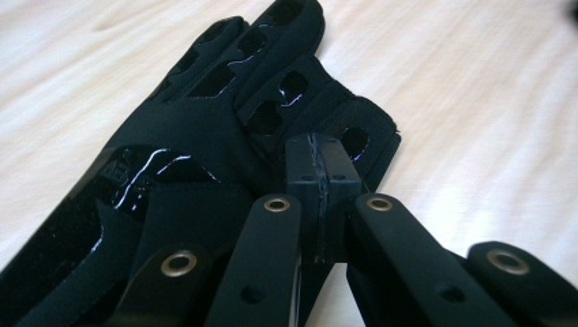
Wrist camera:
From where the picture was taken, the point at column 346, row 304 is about 99 mm away.
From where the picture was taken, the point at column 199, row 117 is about 105 mm away.
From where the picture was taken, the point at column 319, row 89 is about 121 mm away.
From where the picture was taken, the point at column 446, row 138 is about 126 mm away.
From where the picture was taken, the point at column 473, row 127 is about 128 mm away.
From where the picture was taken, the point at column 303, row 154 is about 96 mm away.
